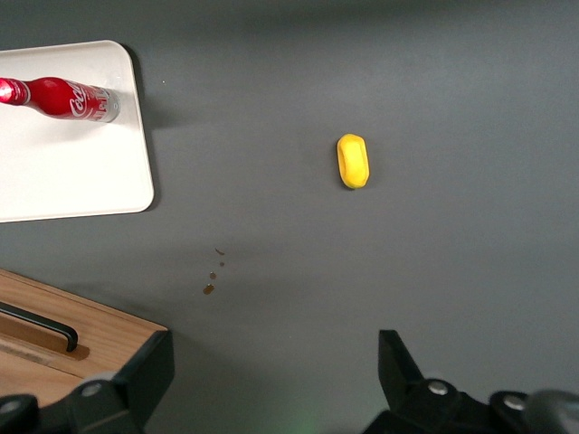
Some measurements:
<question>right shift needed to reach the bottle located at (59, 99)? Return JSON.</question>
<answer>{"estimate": false}</answer>
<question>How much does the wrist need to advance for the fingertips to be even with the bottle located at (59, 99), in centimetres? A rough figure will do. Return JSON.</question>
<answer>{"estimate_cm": 29}</answer>
